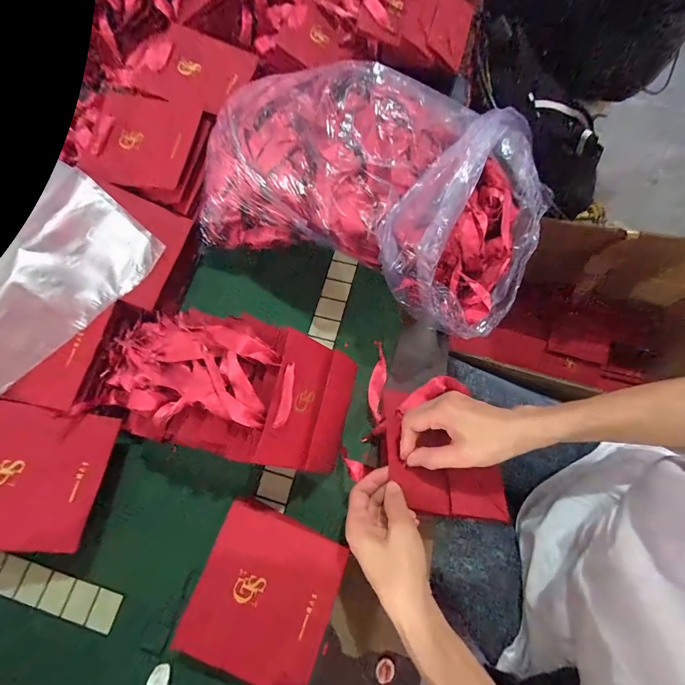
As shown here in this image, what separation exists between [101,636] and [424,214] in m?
0.59

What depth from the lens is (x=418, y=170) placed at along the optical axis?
36.3cm

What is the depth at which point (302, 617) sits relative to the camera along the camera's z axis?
1.130 ft

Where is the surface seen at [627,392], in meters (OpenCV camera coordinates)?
(0.293, 0.051, 0.344)

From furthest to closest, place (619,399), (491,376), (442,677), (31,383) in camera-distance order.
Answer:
(491,376)
(31,383)
(619,399)
(442,677)

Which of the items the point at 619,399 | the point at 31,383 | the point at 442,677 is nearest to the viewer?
the point at 442,677

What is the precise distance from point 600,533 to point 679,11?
3.660 ft

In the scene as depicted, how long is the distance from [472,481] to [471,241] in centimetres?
28.8

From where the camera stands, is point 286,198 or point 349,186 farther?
point 286,198

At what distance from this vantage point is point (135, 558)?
395 mm

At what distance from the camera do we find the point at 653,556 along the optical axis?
0.883 ft

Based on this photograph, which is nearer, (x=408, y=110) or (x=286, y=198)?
(x=408, y=110)

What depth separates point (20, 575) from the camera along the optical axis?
39.2 centimetres

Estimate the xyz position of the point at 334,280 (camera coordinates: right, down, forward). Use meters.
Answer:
(-0.012, -0.092, 0.500)

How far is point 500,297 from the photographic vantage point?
497mm

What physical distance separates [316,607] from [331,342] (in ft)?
0.99

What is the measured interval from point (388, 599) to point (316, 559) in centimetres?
11.6

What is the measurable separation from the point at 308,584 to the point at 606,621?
26.8 cm

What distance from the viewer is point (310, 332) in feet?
1.57

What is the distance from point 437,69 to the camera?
22.92 inches

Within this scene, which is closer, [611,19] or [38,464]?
[38,464]

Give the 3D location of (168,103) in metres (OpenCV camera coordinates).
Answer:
(-0.248, -0.341, 0.476)

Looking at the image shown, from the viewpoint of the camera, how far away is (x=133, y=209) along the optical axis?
1.446 ft
